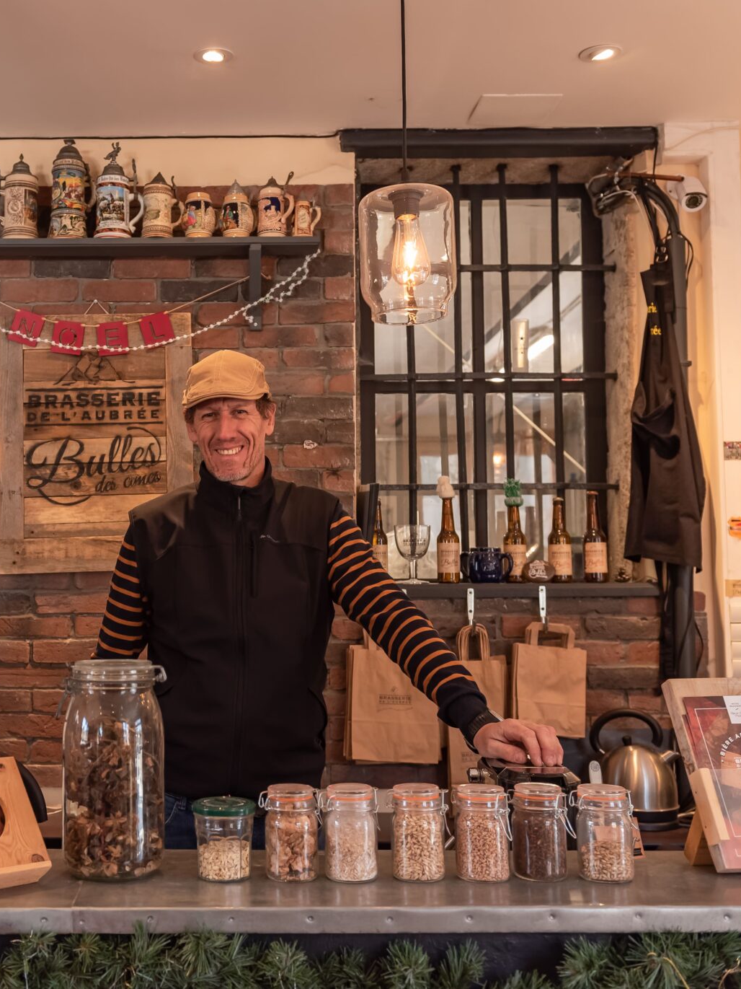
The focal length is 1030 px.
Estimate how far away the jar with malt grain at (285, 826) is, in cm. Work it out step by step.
Edge pixels: (286, 783), (294, 881)
Real span ≈ 12.9 cm
Apparent span = √((294 - 286)² + (881 - 783)²) = 98 px
Depth = focal length · real span / apparent span = 1030 · 12.9 / 98 = 135.6 cm
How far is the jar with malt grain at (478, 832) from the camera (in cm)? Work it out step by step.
Edge pixels: (480, 783), (484, 881)
Real span ≈ 12.9 cm
Apparent span = √((484 - 480)² + (881 - 783)²) = 98 px
Depth = focal length · real span / apparent span = 1030 · 12.9 / 98 = 135.6 cm
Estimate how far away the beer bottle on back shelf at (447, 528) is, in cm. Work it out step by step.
Edge pixels: (448, 476), (448, 583)
Real span ≈ 33.9 cm
Apparent span = 583 - 476 = 107 px
Depth = focal length · real span / apparent span = 1030 · 33.9 / 107 = 326.3 cm
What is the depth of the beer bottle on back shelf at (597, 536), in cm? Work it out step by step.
Edge pixels: (593, 491), (596, 582)
Real span ≈ 28.7 cm
Apparent span = √((596 - 593)² + (582 - 491)²) = 91 px
Depth = focal length · real span / apparent span = 1030 · 28.7 / 91 = 324.8 cm
